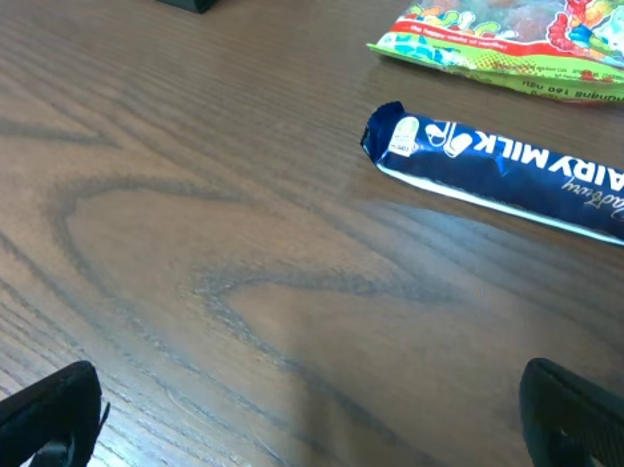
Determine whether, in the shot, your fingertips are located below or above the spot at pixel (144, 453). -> Above.
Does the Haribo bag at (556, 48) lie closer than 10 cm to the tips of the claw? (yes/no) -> No.
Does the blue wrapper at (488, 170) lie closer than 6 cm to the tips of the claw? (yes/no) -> No.
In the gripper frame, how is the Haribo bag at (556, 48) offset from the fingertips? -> Right: 12.9 cm, then up: 6.8 cm, then forward: 16.9 cm.
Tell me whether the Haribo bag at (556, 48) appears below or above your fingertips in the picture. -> Above.
